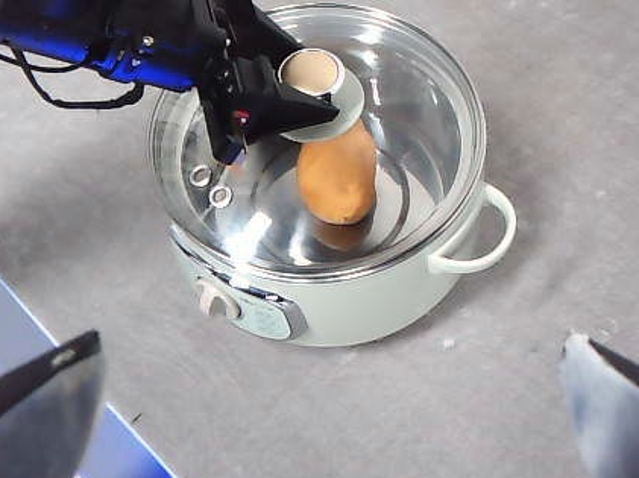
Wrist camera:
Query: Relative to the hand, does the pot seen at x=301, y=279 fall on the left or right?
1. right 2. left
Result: 2
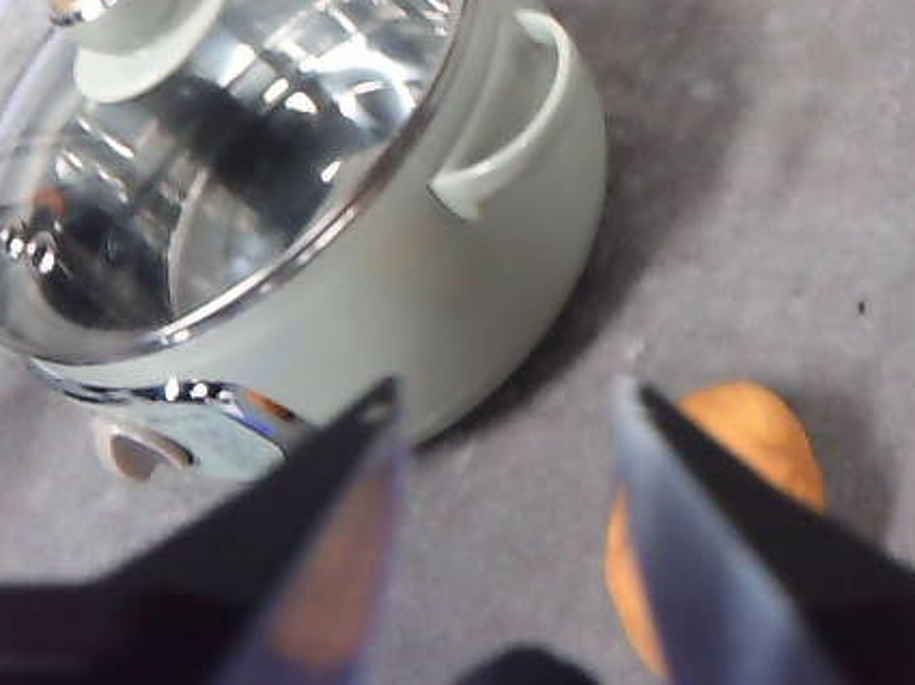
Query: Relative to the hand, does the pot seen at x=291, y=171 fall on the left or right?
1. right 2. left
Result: 2
